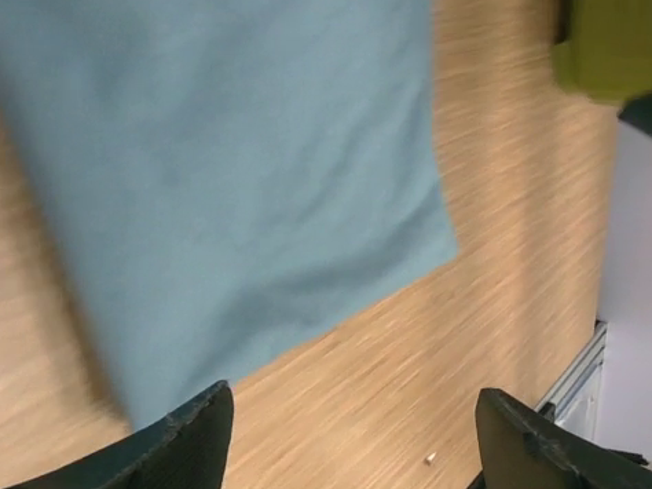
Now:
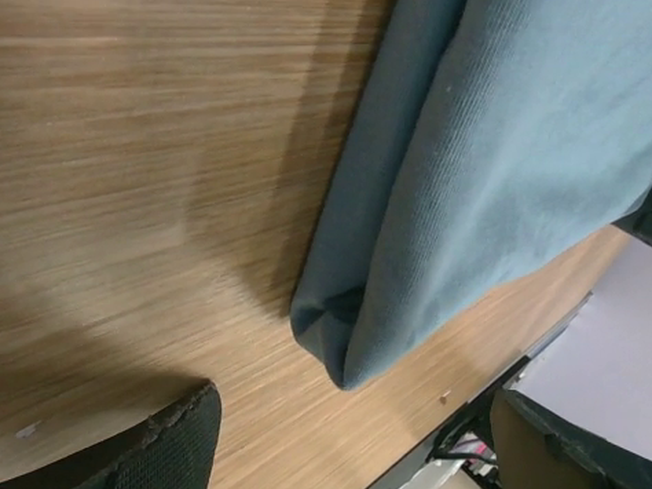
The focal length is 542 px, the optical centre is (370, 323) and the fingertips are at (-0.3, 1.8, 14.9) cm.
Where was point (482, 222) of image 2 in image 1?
[222, 319]
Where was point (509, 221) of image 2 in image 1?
[255, 311]
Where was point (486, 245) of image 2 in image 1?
[232, 332]
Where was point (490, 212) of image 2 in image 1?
[232, 311]
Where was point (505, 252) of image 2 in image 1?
[257, 331]
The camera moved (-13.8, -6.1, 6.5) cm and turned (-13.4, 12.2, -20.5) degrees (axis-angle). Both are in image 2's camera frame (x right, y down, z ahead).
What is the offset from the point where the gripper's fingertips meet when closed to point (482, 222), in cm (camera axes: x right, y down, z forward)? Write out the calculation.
Match in image 1: (222, 319)
Lens distortion: small
Without the rotation = (222, 319) rotated by (13.4, -12.2, 20.5) degrees = (118, 104)
Disparity in x = 118 - 482 = -364 px
Pixels from centre = 118 - 370 = -252 px
Depth = (focal length · move right - pixels from centre · move ahead) / disparity = (542 · (-13.8) - (-252) · 6.5) / (-364) = (-7479.6 - (-1638)) / (-364) = -5841.6 / (-364) = 16.0 cm
Right of the camera = (x - centre x) · depth / focal length = (482 - 370) · 16.0 / 542 = 3.3 cm
Down from the camera = (y - centre y) · depth / focal length = (222 - 323) · 16.0 / 542 = -3.0 cm
From the fingertips = (right, down, depth) - fingertips = (3.3, -3.0, 16.0) - (-0.3, 1.8, 14.9) = (3.6, -4.8, 1.1) cm
Between the fingers? no
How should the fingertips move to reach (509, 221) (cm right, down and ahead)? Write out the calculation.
Match in image 1: (255, 311)
Lens distortion: small
Without the rotation = (255, 311) rotated by (13.4, -12.2, 20.5) degrees = (158, 111)
Disparity in x = 158 - 509 = -351 px
Pixels from centre = 158 - 370 = -212 px
Depth = (focal length · move right - pixels from centre · move ahead) / disparity = (542 · (-13.8) - (-212) · 6.5) / (-351) = (-7479.6 - (-1378)) / (-351) = -6101.6 / (-351) = 17.4 cm
Right of the camera = (x - centre x) · depth / focal length = (509 - 370) · 17.4 / 542 = 4.5 cm
Down from the camera = (y - centre y) · depth / focal length = (221 - 323) · 17.4 / 542 = -3.3 cm
From the fingertips = (right, down, depth) - fingertips = (4.5, -3.3, 17.4) - (-0.3, 1.8, 14.9) = (4.8, -5.1, 2.5) cm
Between the fingers? no
